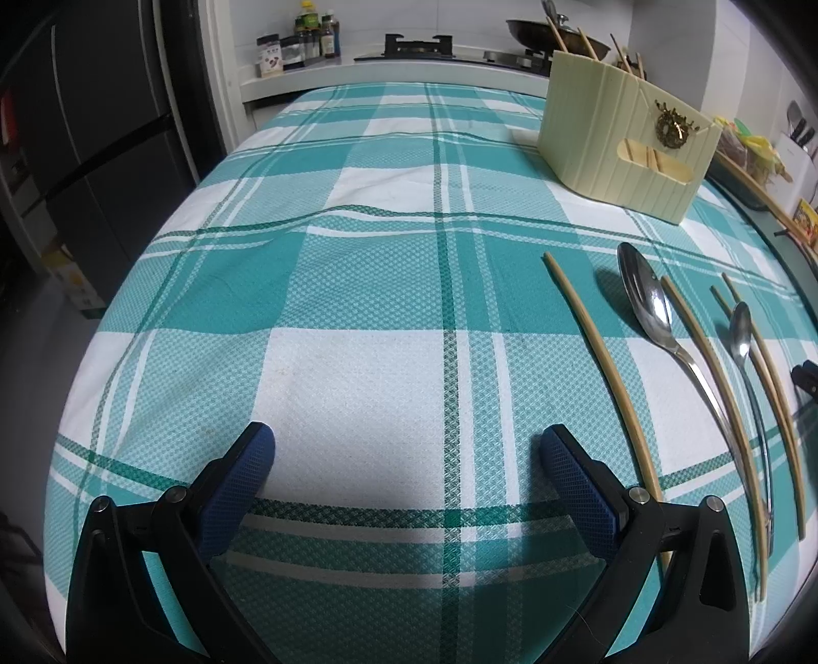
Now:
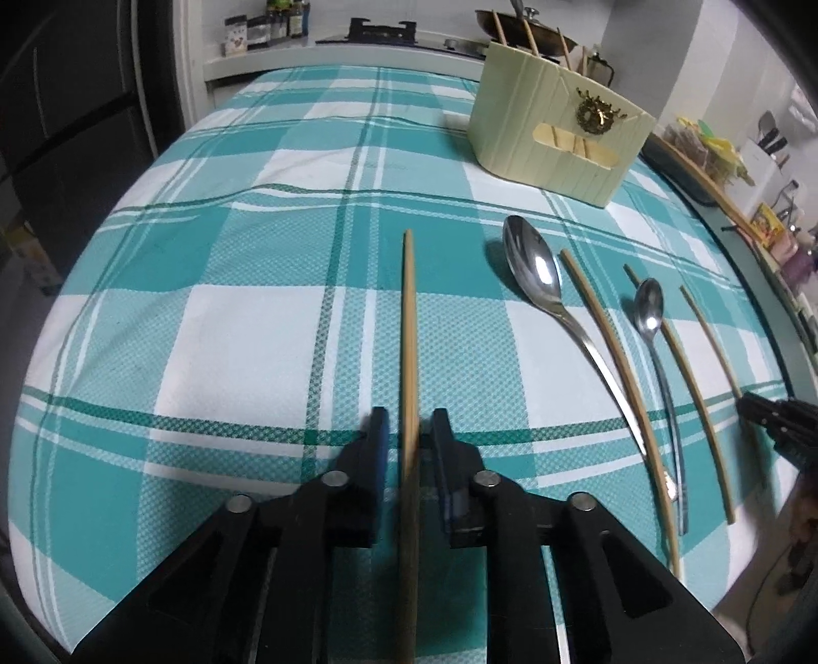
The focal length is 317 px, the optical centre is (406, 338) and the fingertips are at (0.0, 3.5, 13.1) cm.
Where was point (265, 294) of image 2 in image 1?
[370, 341]
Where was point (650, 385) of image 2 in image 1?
[747, 414]
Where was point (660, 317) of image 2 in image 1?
[749, 342]
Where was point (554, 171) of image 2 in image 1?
[636, 188]
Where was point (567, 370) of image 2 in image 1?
[687, 408]
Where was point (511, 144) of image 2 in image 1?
[596, 162]
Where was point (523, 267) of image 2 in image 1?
[641, 300]
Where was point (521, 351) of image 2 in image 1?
[649, 394]
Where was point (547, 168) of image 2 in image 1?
[629, 186]
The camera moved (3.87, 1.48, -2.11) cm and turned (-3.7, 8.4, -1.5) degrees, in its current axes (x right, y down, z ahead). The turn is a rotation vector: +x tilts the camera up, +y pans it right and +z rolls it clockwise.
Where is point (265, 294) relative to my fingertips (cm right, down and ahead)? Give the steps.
Same point in image 1: (370, 341)
Lens distortion: too large to triangulate
Depth by eye ≈ 15.3 cm
Right of the camera ≈ -7.3 cm
Down from the camera ≈ -2.3 cm
From the fingertips = (right, down, depth) - fingertips = (-7.3, -2.3, 15.3) - (0.0, 3.5, 13.1) = (-7.3, -5.8, 2.2) cm
Would closing now pinch that exact spot? no
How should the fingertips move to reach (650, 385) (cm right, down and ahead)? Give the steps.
Same point in image 1: (747, 414)
Lens distortion: too large to triangulate
Depth by eye ≈ 15.6 cm
Right of the camera ≈ 15.6 cm
Down from the camera ≈ 3.0 cm
From the fingertips = (right, down, depth) - fingertips = (15.6, 3.0, 15.6) - (0.0, 3.5, 13.1) = (15.6, -0.5, 2.5) cm
Would closing now pinch that exact spot? no
